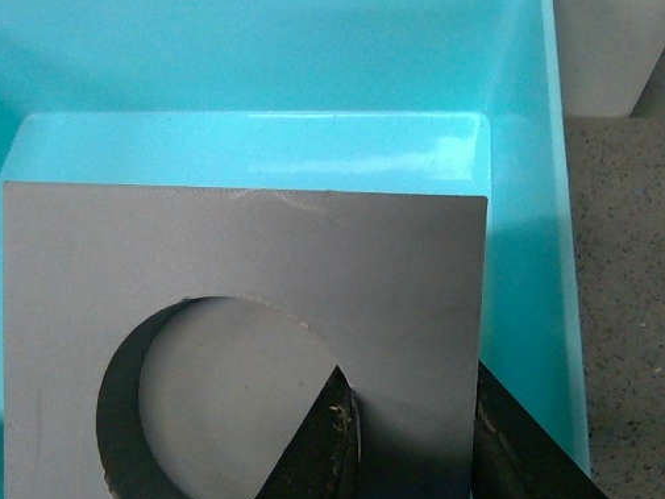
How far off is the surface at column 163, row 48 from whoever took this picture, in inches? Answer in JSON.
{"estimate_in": 10.9}
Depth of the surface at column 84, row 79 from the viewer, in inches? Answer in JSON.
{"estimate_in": 12.2}
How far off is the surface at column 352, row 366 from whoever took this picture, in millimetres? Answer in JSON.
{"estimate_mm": 86}
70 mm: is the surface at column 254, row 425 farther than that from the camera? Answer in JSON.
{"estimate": true}
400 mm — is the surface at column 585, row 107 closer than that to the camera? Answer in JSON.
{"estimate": true}
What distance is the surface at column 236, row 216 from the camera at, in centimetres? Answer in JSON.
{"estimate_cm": 9.0}
